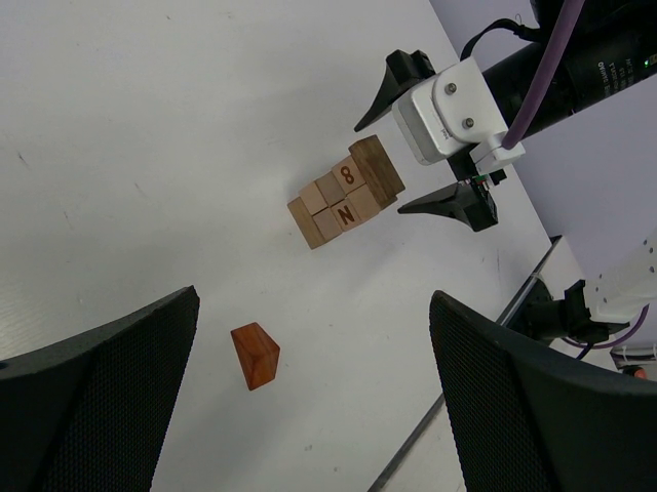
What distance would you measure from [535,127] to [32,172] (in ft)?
1.247

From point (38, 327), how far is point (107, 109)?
20.1 cm

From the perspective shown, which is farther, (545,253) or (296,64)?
(545,253)

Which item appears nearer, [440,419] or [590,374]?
[590,374]

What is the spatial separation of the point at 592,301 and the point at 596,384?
62.1 cm

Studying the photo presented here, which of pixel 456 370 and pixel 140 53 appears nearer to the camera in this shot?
pixel 456 370

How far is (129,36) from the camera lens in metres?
0.399

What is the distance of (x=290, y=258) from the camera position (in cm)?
44.4

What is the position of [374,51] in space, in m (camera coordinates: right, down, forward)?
(0.076, -0.319, 0.647)

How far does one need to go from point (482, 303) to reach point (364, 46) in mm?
453

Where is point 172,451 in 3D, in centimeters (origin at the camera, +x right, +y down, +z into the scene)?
(-12.6, 16.6, 32.5)

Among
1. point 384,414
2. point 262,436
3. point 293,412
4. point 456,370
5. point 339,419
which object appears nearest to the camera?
point 456,370

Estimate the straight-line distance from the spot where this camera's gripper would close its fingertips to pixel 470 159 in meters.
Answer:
0.127

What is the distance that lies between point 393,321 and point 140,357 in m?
0.433

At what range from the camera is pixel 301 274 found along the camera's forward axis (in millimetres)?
447

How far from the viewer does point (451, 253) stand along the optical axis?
24.63 inches

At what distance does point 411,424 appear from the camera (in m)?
0.484

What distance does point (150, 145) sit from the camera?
1.253 ft

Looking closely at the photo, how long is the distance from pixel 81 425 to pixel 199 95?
0.412 m

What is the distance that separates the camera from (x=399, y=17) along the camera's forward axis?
726mm

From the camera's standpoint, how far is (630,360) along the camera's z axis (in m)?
0.880

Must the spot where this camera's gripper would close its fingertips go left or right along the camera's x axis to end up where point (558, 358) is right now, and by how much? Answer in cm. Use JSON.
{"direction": "right", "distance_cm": 5.5}

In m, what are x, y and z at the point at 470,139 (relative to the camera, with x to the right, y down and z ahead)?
(0.076, -0.057, 0.210)

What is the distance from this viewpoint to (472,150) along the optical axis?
0.705ft

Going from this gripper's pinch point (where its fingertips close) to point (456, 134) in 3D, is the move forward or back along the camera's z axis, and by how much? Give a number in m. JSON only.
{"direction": "forward", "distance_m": 0.059}

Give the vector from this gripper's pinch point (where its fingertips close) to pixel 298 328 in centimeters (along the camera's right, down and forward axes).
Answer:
(-2.5, 6.7, 27.6)

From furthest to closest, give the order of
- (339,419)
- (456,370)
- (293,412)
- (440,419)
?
(440,419)
(339,419)
(293,412)
(456,370)
